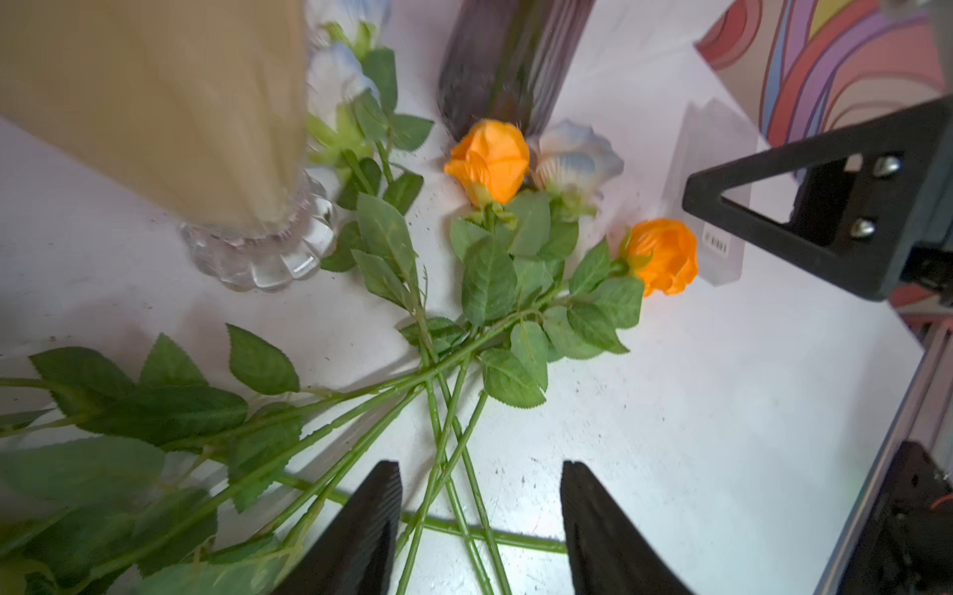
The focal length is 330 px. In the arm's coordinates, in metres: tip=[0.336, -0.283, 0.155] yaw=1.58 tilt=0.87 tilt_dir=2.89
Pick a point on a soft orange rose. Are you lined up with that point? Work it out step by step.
Soft orange rose: pixel (488, 164)
Going straight down, the gripper lands at: (417, 452)
Error right in the image ≈ 0.035 m
Error up in the image ≈ 0.185 m
Image right, in the arm's axes = (cos(yaw), sin(yaw)) = (cos(1.58), sin(1.58)) = (-0.009, 1.000)
Image up, in the arm's axes = (-sin(yaw), cos(yaw)) = (-1.000, -0.009)
Move = error right * image right + error up * image up = 0.035 * (-0.009, 1.000) + 0.185 * (-1.000, -0.009) = (-0.185, 0.033) m
Goal = tip + move = (0.336, -0.283) + (-0.185, 0.033) = (0.151, -0.250) m
Length of the move = sqrt((-0.185)^2 + 0.033^2) = 0.188 m
Lined up (within 0.02 m)? 0.188 >= 0.02, so no
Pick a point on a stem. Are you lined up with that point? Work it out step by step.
Stem: pixel (114, 565)
Going straight down, the gripper lands at: (417, 452)
Error right in the image ≈ -0.140 m
Error up in the image ≈ -0.042 m
Image right, in the arm's axes = (cos(yaw), sin(yaw)) = (cos(1.58), sin(1.58)) = (-0.009, 1.000)
Image up, in the arm's axes = (-sin(yaw), cos(yaw)) = (-1.000, -0.009)
Move = error right * image right + error up * image up = -0.140 * (-0.009, 1.000) + (-0.042) * (-1.000, -0.009) = (0.043, -0.140) m
Goal = tip + move = (0.336, -0.283) + (0.043, -0.140) = (0.379, -0.423) m
Length of the move = sqrt(0.043^2 + (-0.140)^2) = 0.146 m
Lined up (within 0.02 m)? 0.146 >= 0.02, so no
